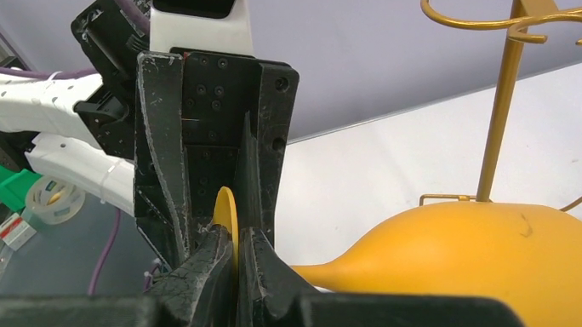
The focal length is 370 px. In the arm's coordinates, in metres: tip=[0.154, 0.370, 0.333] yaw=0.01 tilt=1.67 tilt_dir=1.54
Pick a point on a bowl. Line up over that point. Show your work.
Bowl: pixel (481, 271)
Spot straight below the gripper: below the picture
Error right in the picture ≈ 0.092 m
Error up in the picture ≈ -0.010 m, after correcting for the viewing angle (in raw pixels, the point is above the landing spot)
Picture right, in the arm's axes = (cos(yaw), sin(yaw)) = (cos(0.01), sin(0.01)) = (1.000, 0.010)
Picture up, in the arm's axes = (-sin(yaw), cos(yaw)) = (-0.010, 1.000)
Move = error right · picture right + error up · picture up = 0.092 · (1.000, 0.010) + (-0.010) · (-0.010, 1.000) = (0.092, -0.009) m
New position = tip + move = (0.154, 0.370) + (0.092, -0.009) = (0.246, 0.361) m
Distance to move = √(0.092² + (-0.009)²) = 0.092 m
Lined up before moving (within 0.02 m)? 0.092 ≥ 0.02, so no
